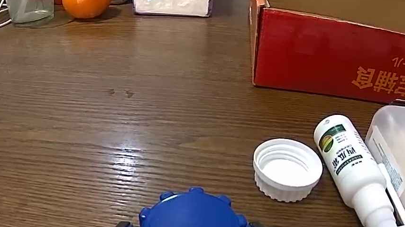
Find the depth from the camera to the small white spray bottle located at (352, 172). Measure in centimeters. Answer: 18.4 centimeters.
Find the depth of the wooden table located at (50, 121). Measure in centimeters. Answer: 25.3 centimeters.
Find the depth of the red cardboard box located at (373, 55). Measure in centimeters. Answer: 25.8 centimeters.
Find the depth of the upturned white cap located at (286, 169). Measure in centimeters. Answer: 20.2 centimeters.
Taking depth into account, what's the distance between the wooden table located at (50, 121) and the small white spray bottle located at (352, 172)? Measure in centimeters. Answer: 21.0 centimeters.
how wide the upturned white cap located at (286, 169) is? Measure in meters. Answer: 0.041 meters.
